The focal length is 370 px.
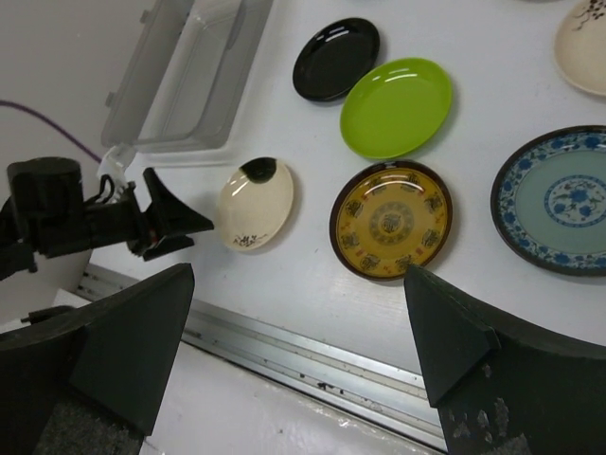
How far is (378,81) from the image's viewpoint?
1.706ft

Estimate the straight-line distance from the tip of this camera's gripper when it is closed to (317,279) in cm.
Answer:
33.4

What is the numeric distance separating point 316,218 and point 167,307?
1.287 ft

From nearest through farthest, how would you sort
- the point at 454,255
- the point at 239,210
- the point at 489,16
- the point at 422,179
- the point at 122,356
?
the point at 122,356, the point at 454,255, the point at 422,179, the point at 489,16, the point at 239,210

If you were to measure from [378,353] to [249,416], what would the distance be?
18.7cm

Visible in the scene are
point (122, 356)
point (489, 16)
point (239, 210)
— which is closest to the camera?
point (122, 356)

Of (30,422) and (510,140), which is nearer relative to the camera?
(30,422)

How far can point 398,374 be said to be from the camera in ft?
1.286

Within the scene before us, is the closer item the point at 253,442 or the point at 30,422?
the point at 30,422

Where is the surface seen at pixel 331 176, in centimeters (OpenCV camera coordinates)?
(2.8, -6.7, 51.9)

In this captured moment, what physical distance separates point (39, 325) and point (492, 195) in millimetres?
395

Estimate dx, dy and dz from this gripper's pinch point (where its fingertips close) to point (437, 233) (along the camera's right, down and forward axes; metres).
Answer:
(0.146, -0.009, 0.261)

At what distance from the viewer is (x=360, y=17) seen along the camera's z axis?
0.567 meters

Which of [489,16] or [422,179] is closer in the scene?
[422,179]

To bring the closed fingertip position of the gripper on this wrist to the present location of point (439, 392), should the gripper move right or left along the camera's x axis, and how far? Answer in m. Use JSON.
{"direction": "right", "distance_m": 0.043}

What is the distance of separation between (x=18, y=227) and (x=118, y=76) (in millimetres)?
562

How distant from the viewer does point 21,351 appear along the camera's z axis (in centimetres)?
6.4

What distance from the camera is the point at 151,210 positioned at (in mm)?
497

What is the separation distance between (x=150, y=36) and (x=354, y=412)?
0.845m

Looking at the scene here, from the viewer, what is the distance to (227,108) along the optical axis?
2.153ft

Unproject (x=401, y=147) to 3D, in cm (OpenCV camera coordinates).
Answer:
(11.5, -9.8, 47.1)

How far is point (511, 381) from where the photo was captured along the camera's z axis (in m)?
0.070

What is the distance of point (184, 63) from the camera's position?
839 mm

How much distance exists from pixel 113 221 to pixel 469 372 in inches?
19.38

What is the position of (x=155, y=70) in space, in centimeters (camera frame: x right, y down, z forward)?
(-35.2, -34.9, 83.4)

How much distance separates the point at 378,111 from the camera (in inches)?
20.04

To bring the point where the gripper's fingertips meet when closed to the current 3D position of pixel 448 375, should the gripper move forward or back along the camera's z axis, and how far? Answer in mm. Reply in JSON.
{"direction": "back", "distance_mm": 47}
